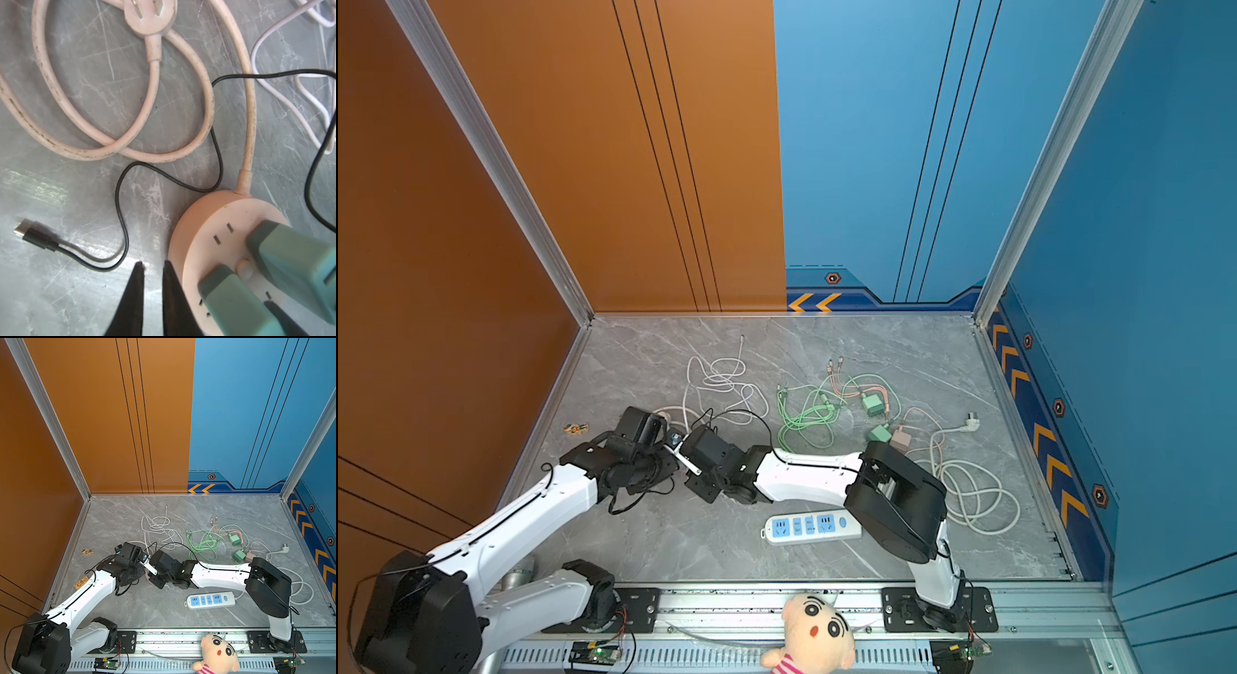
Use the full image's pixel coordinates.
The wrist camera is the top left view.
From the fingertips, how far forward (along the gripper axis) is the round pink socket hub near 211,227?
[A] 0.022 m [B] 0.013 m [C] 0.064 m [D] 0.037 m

D

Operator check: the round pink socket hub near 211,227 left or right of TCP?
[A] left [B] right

B

